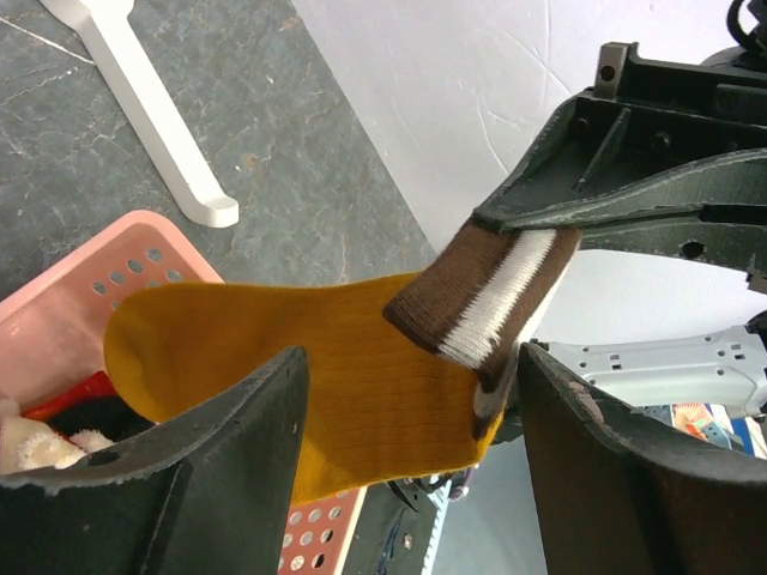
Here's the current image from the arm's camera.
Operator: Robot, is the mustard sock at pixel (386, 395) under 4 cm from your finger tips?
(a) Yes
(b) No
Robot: (a) Yes
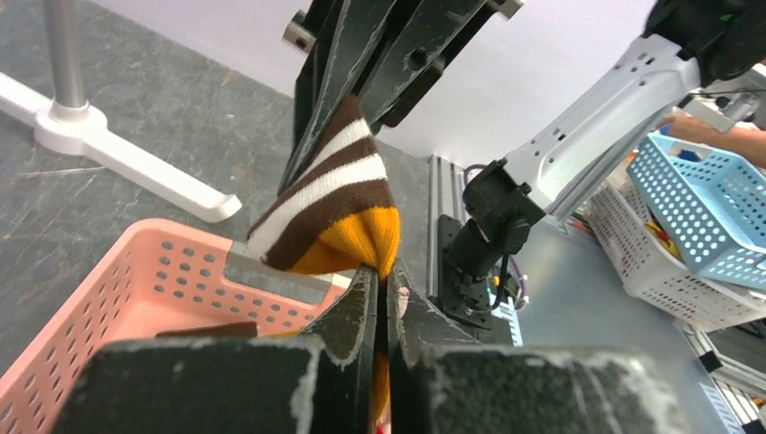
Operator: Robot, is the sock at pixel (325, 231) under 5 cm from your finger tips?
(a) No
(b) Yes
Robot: (b) Yes
